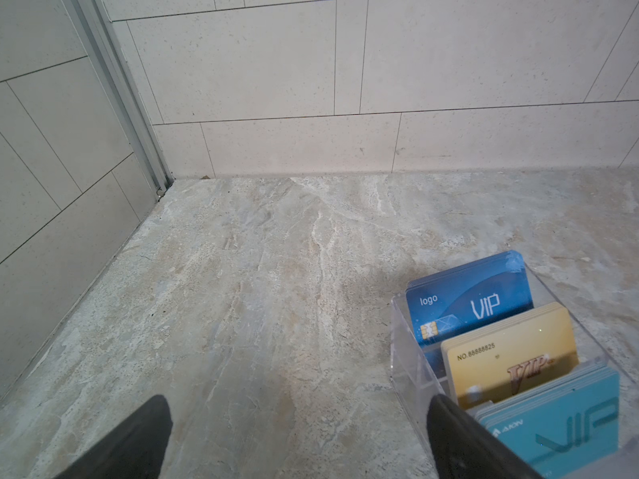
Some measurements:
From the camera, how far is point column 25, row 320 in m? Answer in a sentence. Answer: By my estimate, point column 25, row 320 is 0.258 metres from the camera.
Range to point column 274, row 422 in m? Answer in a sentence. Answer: Point column 274, row 422 lies at roughly 0.182 metres from the camera.
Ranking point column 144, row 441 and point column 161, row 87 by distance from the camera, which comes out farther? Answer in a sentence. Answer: Checking point column 144, row 441 against point column 161, row 87, the farther from the camera turns out to be point column 161, row 87.
